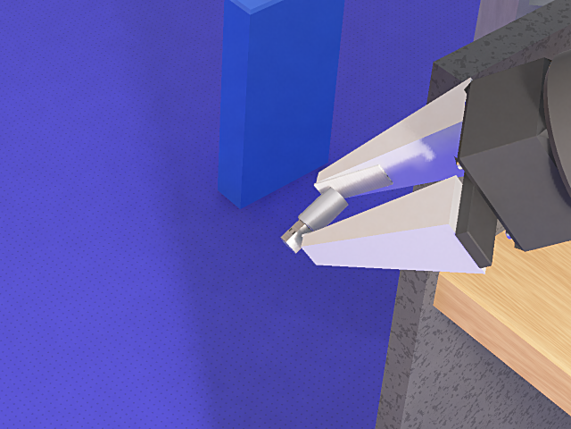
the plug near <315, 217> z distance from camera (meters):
0.63
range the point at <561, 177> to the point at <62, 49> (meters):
1.84
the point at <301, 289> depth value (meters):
1.94
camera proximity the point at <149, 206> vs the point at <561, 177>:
point at <561, 177>
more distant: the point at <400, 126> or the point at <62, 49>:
point at <62, 49>
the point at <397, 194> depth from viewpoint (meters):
2.09
